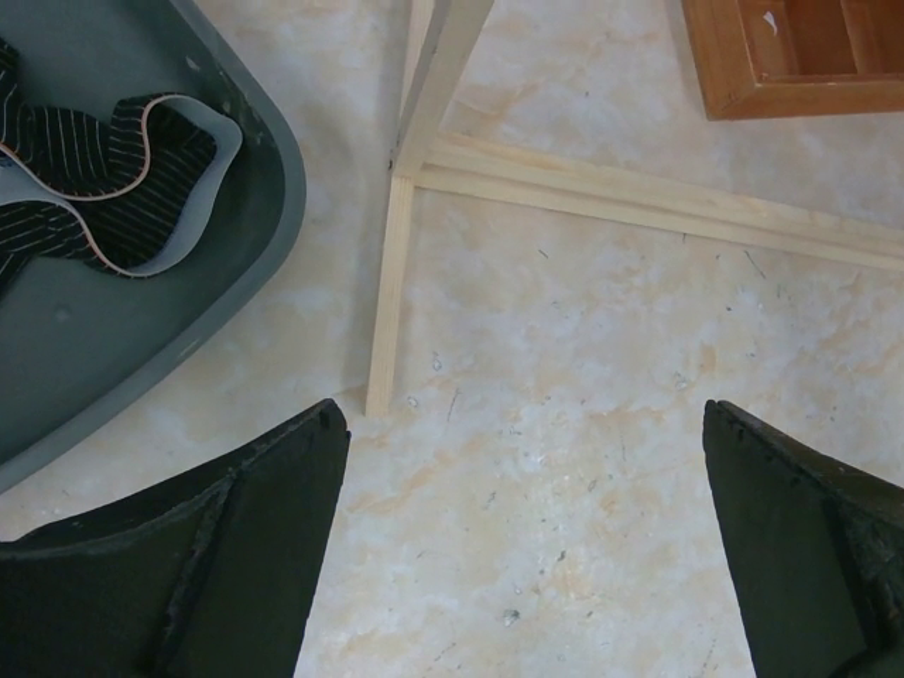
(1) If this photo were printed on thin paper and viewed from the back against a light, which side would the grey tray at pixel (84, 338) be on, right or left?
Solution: right
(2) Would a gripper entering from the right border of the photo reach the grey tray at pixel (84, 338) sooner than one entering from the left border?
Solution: no
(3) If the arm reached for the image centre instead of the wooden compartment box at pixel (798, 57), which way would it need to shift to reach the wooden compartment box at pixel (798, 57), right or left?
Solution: right
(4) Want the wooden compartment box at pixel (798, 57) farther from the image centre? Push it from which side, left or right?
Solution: left
